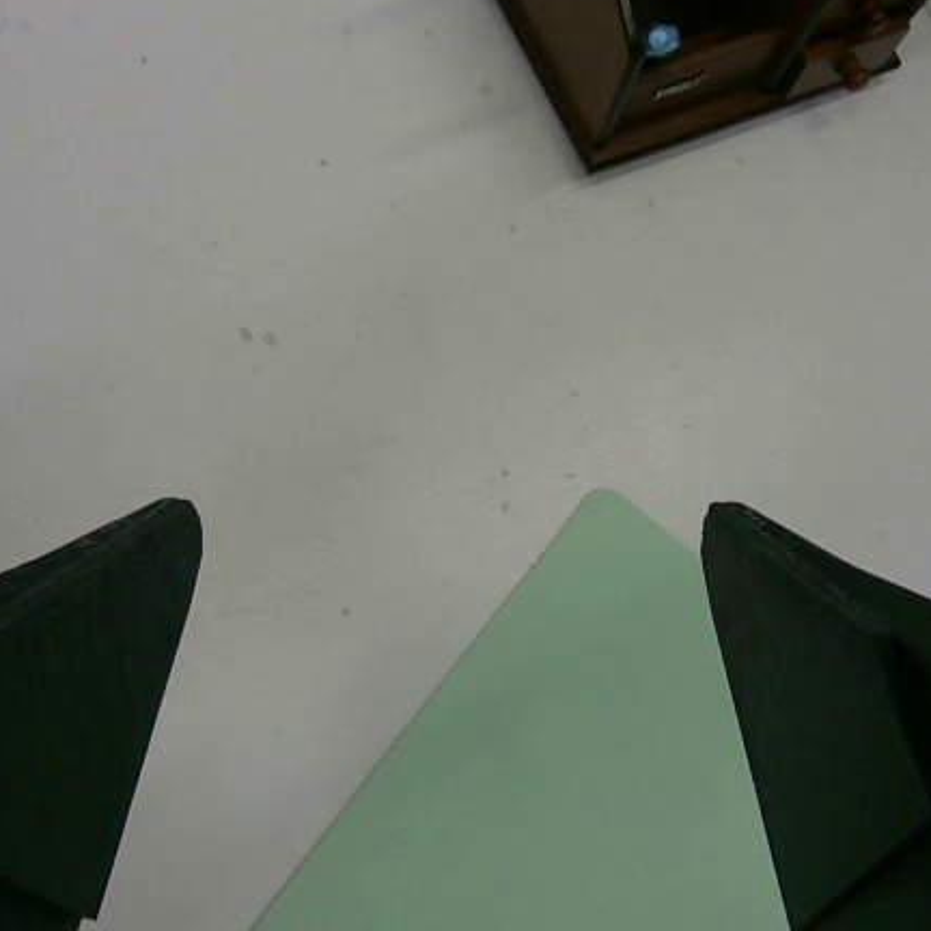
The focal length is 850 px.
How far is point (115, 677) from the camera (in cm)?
11.7
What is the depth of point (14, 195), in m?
0.401
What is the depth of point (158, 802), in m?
0.338
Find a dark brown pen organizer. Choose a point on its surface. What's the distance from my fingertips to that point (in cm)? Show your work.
Where the fingertips would meet: at (449, 517), depth ≈ 14.9 cm
Dark brown pen organizer: at (785, 24), depth ≈ 40.4 cm
Forward = object depth - fingertip depth = 40.4 - 14.9 = 25.5 cm
Right of the fingertips ≈ 15.2 cm
Down from the fingertips ≈ -21.0 cm
Distance = √(forward² + right² + down²) = √(25.5² + 15.2² + (-21.0)²) = 36.4 cm
